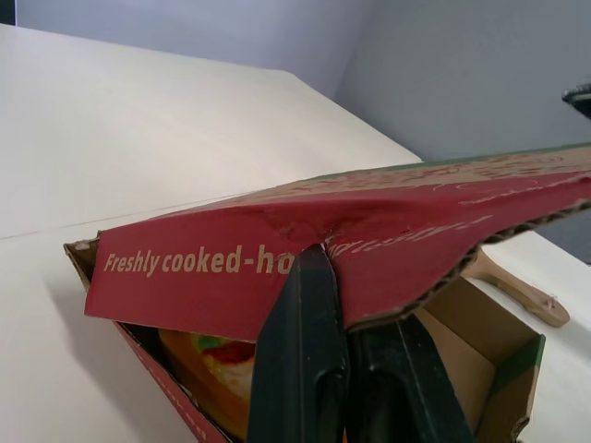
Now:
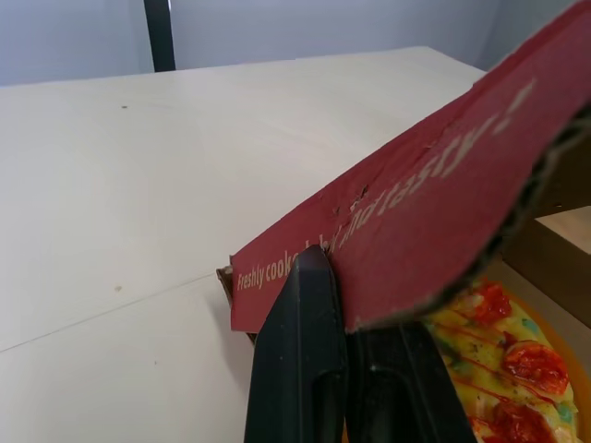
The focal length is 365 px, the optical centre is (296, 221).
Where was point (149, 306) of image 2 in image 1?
out of view
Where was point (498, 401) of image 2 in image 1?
hidden
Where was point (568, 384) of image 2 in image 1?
hidden
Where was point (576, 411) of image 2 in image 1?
hidden
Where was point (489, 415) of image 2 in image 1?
hidden
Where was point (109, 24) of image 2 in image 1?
out of view
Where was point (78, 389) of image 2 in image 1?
out of view
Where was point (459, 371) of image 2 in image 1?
hidden
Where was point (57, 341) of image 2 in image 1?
out of view
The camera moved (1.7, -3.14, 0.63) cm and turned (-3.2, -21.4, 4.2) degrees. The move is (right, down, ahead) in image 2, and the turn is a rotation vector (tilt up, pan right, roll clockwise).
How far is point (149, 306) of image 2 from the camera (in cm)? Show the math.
Same point in image 1: out of view, so can't triangulate
Depth: about 24.3 cm
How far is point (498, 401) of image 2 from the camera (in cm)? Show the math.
Same point in image 1: hidden, so can't triangulate
Depth: about 19.5 cm
